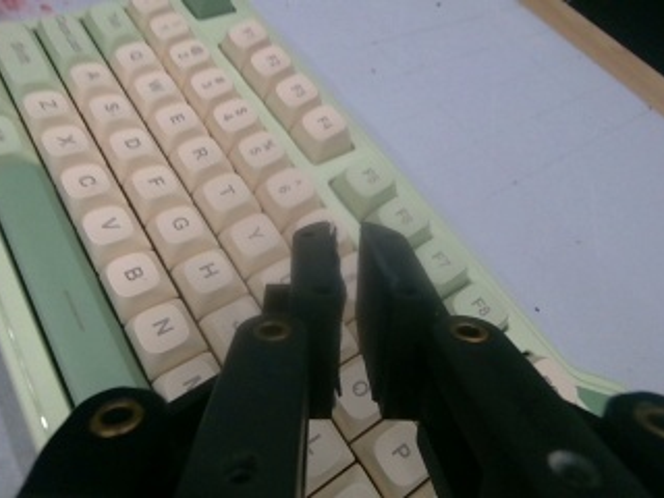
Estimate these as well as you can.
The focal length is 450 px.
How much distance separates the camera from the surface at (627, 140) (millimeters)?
282 millimeters.

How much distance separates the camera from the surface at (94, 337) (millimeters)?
117 millimeters.

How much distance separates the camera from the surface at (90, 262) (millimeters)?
133 millimeters.

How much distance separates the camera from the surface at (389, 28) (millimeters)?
288 millimeters.

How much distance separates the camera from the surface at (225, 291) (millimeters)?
131 millimeters.

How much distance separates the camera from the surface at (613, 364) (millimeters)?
190 millimeters.

